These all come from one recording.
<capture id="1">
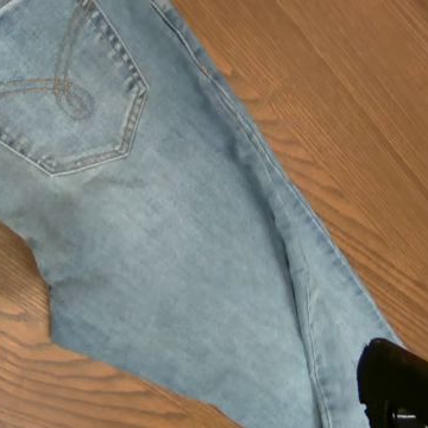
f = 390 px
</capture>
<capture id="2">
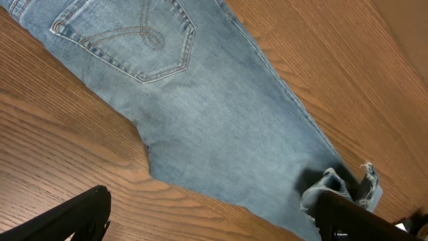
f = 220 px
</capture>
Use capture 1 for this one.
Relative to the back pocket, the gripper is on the right.
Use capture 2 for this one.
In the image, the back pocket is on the left.
